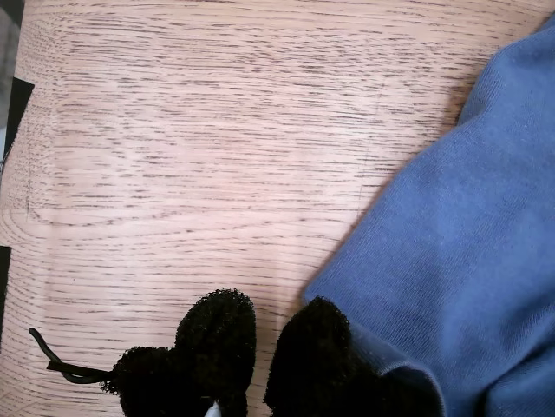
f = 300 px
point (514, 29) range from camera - 11.7cm
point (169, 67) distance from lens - 10.8cm
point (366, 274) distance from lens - 9.9cm
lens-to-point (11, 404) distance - 9.6cm
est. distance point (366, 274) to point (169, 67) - 9.9cm
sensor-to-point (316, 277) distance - 9.9cm
